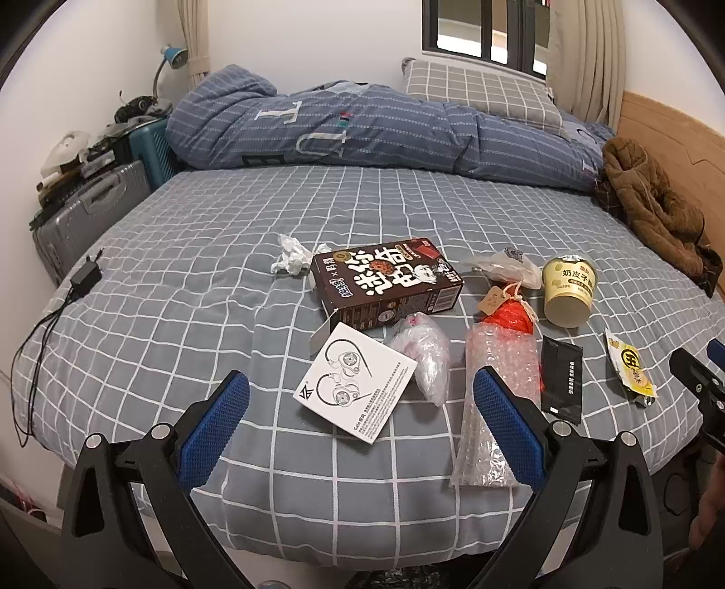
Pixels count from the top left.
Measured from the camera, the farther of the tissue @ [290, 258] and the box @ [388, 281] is the tissue.
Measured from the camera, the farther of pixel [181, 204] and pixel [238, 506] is pixel [181, 204].
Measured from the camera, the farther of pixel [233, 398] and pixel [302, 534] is pixel [302, 534].
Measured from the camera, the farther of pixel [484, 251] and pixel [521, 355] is pixel [484, 251].
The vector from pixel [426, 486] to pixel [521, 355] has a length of 13.4 centimetres.
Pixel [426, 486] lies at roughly 17.5 centimetres from the camera.
